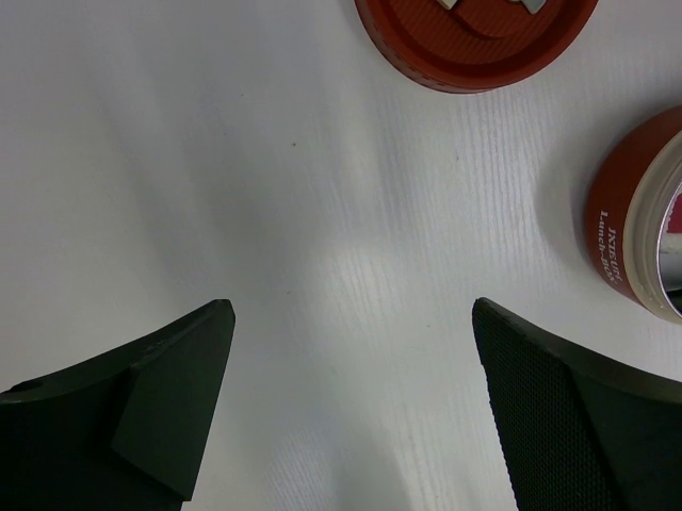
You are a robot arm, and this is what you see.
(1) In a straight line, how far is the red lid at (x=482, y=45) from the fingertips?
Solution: The distance separating the red lid at (x=482, y=45) from the fingertips is 5.5 in.
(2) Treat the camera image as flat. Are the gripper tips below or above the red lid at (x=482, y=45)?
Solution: The gripper tips appear below the red lid at (x=482, y=45) in the camera image.
